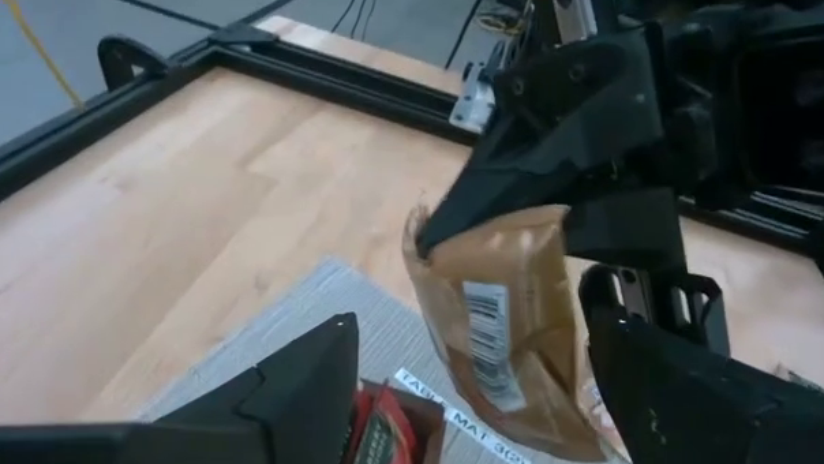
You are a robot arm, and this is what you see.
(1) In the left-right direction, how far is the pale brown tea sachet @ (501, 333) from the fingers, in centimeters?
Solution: right by 0.8 cm
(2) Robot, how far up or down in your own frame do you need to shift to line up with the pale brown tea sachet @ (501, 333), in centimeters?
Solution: down by 0.5 cm
